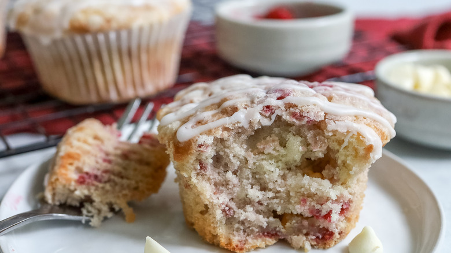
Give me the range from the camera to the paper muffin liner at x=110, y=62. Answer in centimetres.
roughly 27.3 cm
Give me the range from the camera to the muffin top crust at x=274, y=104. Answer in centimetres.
roughly 17.7 cm
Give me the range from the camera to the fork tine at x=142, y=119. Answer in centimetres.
roughly 22.6 cm
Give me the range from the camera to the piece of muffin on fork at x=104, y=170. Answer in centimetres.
roughly 19.7 cm
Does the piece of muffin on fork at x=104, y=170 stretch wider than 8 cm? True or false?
false
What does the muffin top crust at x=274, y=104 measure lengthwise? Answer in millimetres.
roughly 68 mm
